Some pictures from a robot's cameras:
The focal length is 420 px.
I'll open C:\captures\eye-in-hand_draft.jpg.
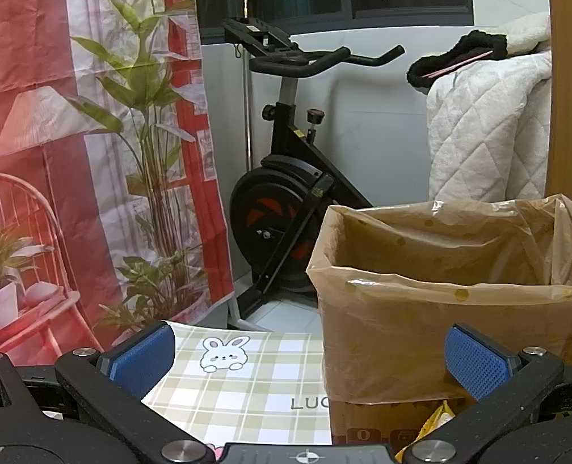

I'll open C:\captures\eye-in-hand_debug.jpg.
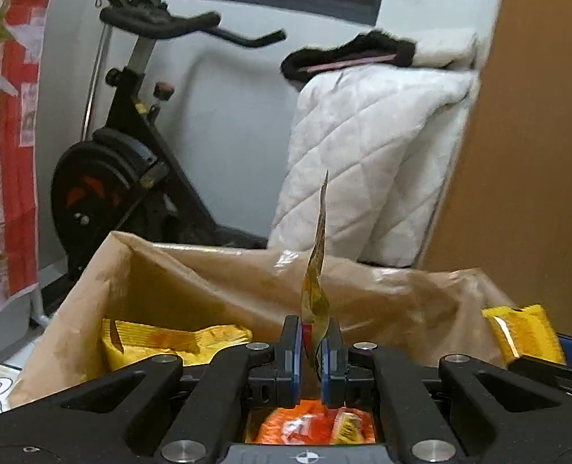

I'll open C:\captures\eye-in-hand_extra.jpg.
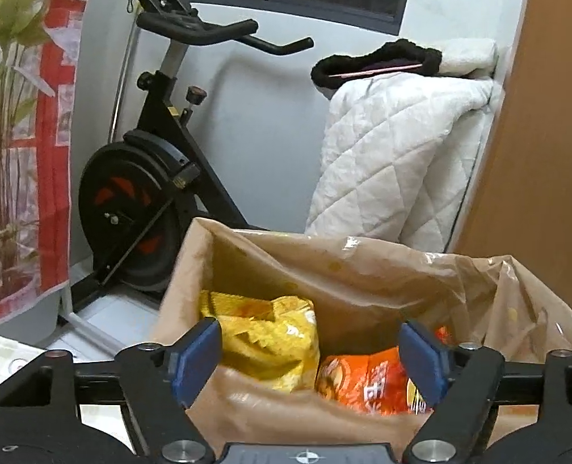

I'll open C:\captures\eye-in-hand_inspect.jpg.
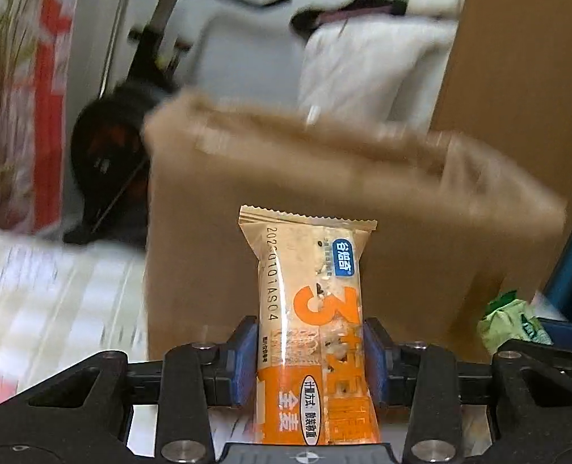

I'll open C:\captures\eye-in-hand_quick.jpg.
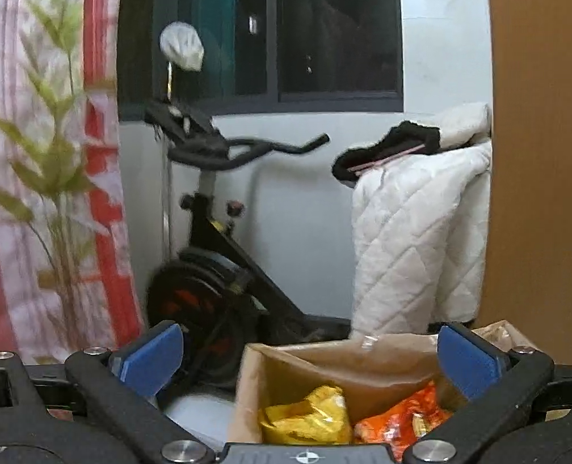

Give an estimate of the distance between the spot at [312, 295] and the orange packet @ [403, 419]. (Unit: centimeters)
about 114 centimetres
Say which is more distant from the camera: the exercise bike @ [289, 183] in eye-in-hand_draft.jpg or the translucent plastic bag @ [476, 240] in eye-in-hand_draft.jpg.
the exercise bike
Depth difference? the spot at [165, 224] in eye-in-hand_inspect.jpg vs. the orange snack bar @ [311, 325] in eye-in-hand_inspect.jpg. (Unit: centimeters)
about 9 centimetres
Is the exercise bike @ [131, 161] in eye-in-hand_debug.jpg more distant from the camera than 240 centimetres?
no
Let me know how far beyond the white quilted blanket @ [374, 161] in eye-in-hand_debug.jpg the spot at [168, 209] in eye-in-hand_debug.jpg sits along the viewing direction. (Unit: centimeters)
about 44 centimetres
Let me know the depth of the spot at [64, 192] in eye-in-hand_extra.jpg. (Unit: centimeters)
about 90 centimetres
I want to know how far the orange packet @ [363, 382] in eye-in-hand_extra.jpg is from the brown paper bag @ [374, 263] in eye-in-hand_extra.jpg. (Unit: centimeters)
about 10 centimetres
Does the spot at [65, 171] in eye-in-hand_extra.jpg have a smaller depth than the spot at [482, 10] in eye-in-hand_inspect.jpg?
no
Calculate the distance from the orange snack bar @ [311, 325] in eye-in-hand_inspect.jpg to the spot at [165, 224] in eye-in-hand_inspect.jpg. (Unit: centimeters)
about 13 centimetres
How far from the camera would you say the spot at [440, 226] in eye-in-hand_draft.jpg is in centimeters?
about 46 centimetres
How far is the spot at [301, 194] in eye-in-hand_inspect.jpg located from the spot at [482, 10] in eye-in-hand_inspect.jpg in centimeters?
about 56 centimetres
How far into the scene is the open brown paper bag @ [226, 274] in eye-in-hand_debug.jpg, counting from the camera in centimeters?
about 29 centimetres
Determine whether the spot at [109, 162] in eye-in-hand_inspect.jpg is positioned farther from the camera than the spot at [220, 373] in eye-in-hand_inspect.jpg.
yes
